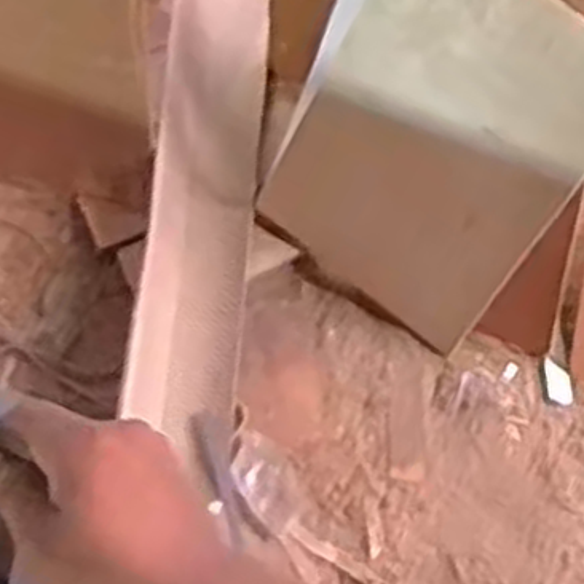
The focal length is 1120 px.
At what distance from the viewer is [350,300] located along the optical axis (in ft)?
5.52

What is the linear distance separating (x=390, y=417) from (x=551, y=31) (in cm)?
60.0

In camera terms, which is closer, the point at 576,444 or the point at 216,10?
the point at 576,444

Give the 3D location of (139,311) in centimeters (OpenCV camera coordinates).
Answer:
(-20.9, 2.8, 161.2)

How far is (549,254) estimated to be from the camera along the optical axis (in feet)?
4.92

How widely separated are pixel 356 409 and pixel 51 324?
0.48 m

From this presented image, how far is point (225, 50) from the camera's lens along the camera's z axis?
176.9 centimetres

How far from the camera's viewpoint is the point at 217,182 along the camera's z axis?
1.69m

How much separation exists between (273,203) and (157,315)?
23.4 centimetres

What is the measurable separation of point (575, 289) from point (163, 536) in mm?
1116

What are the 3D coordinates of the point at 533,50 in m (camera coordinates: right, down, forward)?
(0.292, -0.293, 1.322)

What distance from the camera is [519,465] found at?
1.57m

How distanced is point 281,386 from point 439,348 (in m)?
0.23

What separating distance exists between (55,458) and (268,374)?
110.8 cm

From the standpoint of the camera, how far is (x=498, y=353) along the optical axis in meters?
1.61

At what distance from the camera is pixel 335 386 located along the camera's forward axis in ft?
5.36

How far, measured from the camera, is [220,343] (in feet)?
5.38

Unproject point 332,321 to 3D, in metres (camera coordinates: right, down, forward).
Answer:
(0.062, 0.044, 1.672)

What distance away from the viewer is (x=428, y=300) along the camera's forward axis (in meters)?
1.55
